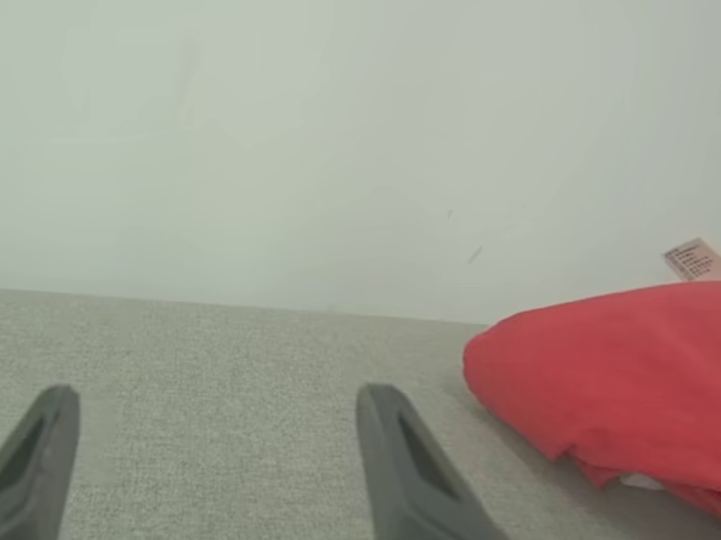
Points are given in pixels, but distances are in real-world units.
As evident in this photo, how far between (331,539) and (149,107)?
0.42m

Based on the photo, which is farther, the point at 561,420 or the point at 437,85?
the point at 437,85

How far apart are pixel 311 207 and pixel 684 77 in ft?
1.04

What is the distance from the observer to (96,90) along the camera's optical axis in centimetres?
54.7

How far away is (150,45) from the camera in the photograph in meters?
0.55

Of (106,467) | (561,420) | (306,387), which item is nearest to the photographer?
(106,467)

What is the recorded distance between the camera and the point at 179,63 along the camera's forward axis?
55.7 centimetres

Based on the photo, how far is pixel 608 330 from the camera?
1.080ft

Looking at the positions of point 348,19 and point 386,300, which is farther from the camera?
point 386,300

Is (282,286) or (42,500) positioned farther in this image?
(282,286)

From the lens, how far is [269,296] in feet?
2.08

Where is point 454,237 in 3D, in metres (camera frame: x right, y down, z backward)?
(0.080, -0.026, -0.654)

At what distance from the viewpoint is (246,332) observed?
0.40 m

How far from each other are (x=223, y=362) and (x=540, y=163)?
15.18 inches

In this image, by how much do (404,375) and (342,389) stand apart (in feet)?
0.14

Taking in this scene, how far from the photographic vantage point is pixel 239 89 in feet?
1.88

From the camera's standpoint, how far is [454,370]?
40.1cm

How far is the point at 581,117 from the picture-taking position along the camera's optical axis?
643mm

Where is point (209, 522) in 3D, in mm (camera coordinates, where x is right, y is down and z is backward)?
(-54, 93, -242)

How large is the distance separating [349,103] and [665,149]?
0.28 m

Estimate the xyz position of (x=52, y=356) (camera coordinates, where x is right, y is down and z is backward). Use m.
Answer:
(-0.158, 0.042, -0.335)

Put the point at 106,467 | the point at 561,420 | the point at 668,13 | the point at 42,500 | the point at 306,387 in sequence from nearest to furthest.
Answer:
the point at 42,500 < the point at 106,467 < the point at 561,420 < the point at 306,387 < the point at 668,13

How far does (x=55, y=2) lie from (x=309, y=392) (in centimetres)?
37.9
